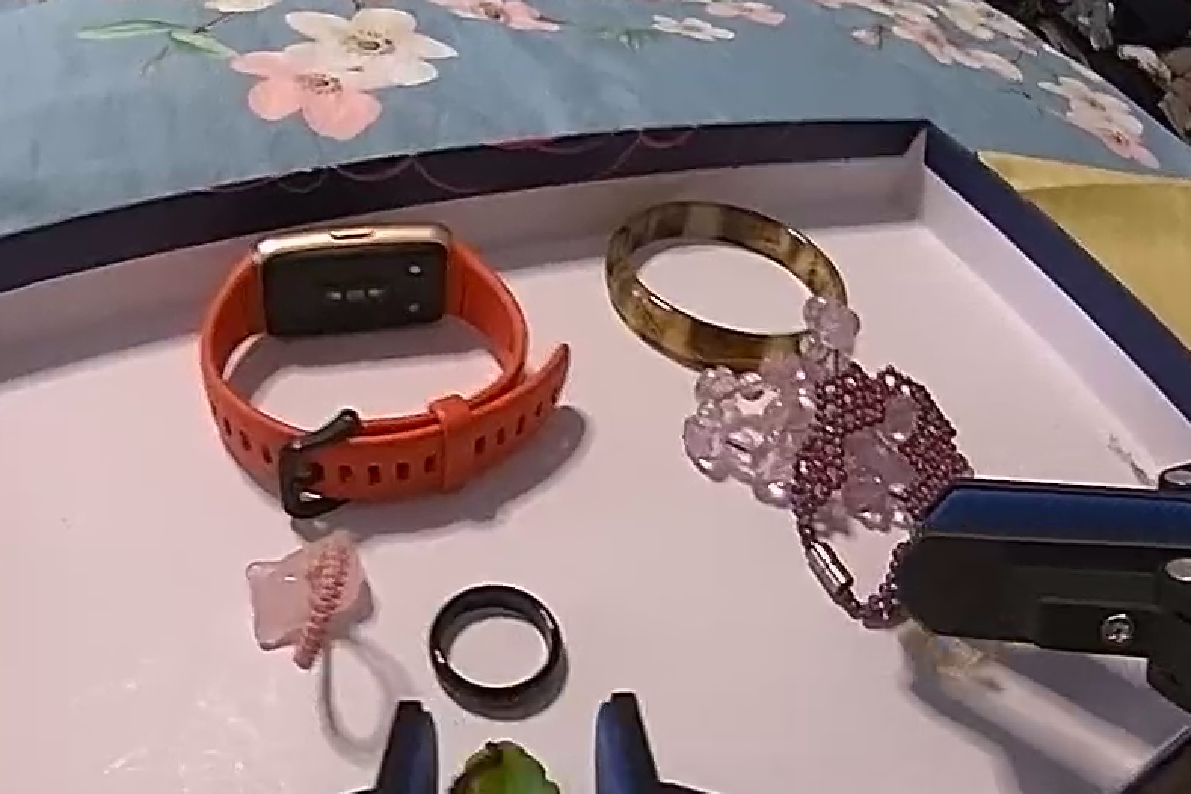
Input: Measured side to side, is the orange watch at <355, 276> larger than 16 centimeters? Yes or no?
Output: no
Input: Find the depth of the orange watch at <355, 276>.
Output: Somewhere near 19.3 centimeters.
